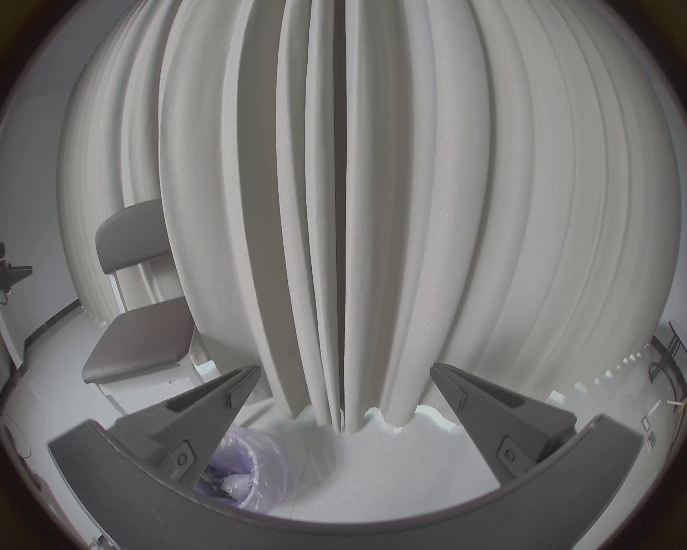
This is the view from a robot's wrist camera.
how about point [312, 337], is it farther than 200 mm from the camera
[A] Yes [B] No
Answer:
[A]
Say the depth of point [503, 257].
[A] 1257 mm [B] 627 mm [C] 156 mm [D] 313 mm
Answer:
[D]
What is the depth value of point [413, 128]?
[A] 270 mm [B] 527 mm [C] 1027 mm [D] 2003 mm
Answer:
[A]
